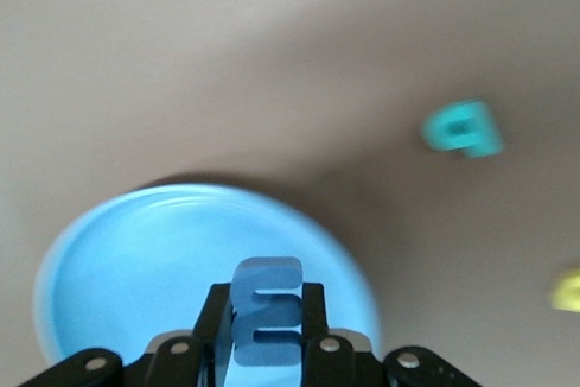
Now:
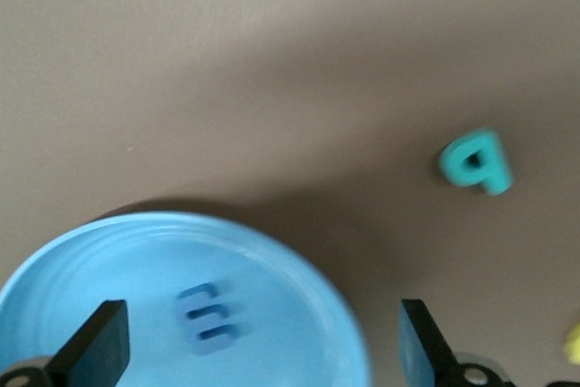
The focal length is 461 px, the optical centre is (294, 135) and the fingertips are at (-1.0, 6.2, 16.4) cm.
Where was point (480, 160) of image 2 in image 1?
[464, 127]
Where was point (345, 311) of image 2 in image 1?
[356, 269]
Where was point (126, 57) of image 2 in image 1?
[146, 49]
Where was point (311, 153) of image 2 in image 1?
[316, 127]
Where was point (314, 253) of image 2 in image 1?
[325, 216]
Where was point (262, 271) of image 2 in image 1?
[279, 235]
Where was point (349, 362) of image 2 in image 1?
[362, 314]
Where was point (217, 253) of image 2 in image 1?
[238, 220]
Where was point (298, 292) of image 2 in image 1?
[312, 253]
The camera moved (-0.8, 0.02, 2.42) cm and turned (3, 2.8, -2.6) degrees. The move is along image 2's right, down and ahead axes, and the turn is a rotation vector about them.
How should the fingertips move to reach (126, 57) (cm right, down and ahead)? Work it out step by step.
In image 1: (146, 49)
Lens distortion: small
Corrected for the turn = (146, 49) rotated by (-3, -2.8, 2.6) degrees = (126, 65)
Disparity in y = 65 − 57 = 8 px, too small to triangulate
Estimated depth ≈ 21.4 cm
Right of the camera = (x − centre x) × depth / focal length = (126 − 294) × 21.4 / 461 = -7.8 cm
Down from the camera = (y − centre y) × depth / focal length = (57 − 135) × 21.4 / 461 = -3.6 cm
Offset = (right, down, depth) − fingertips = (-7.8, -3.6, 21.4) − (-1.0, 6.2, 16.4) = (-6.8, -9.8, 5.0) cm
Would the fingertips close on that exact spot? no
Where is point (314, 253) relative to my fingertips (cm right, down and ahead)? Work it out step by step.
In image 1: (325, 216)
Lens distortion: small
Corrected for the turn = (325, 216) rotated by (-3, -2.8, 2.6) degrees = (298, 242)
Disparity in x = 298 − 314 = -16 px
Pixels from centre = 298 − 294 = 4 px
Depth = (focal length × move right − pixels from centre × move ahead) / disparity = (461 × (-0.8) − 4 × 2.42) / (-16) = (-368.8 − 9.68) / (-16) = -378.48 / (-16) = 23.7 cm
Right of the camera = (x − centre x) × depth / focal length = (314 − 294) × 23.7 / 461 = 1.0 cm
Down from the camera = (y − centre y) × depth / focal length = (253 − 135) × 23.7 / 461 = 6.1 cm
Offset = (right, down, depth) − fingertips = (1.0, 6.1, 23.7) − (-1.0, 6.2, 16.4) = (2.0, -0.1, 7.3) cm
Would the fingertips close on that exact spot? no
